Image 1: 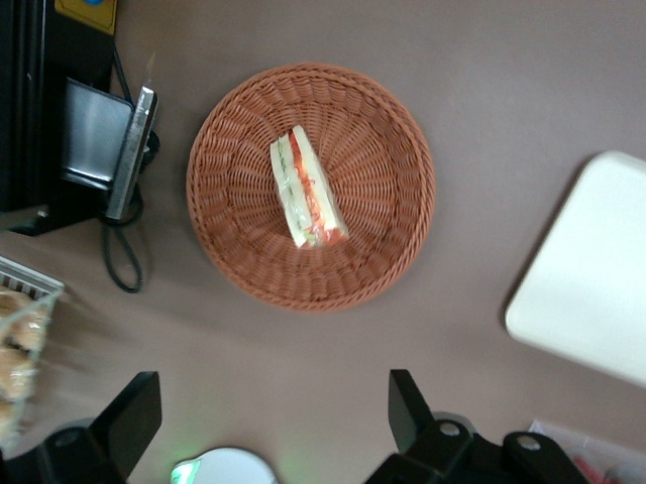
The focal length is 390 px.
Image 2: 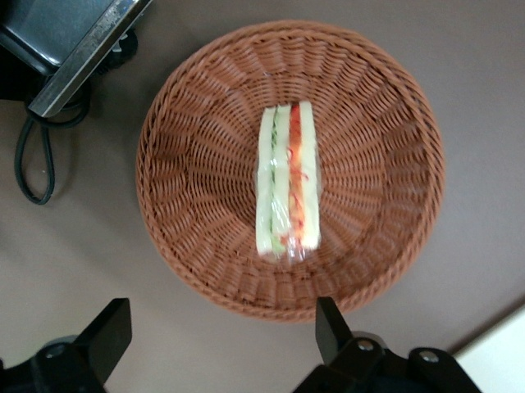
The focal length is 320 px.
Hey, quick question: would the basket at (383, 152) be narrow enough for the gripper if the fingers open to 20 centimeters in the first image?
no
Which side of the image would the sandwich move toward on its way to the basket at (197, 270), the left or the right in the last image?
left
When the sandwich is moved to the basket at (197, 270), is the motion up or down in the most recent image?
down
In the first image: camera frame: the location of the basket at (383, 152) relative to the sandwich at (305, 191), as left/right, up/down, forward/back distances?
9.2 centimeters right, 5.7 centimeters up, 6.5 centimeters forward
